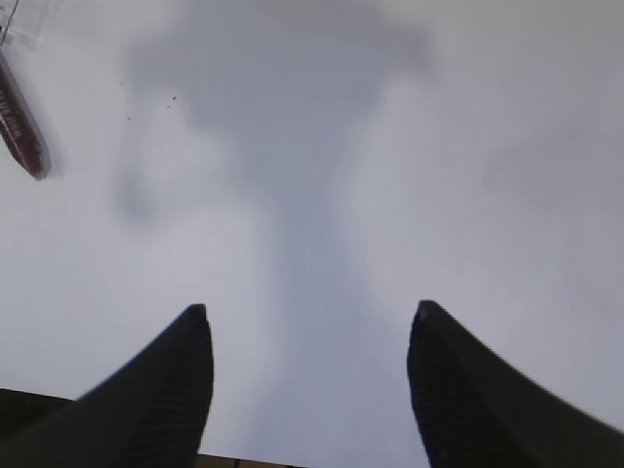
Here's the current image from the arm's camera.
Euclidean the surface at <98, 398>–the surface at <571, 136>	32 cm
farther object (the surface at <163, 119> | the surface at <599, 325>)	the surface at <599, 325>
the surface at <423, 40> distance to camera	28 cm
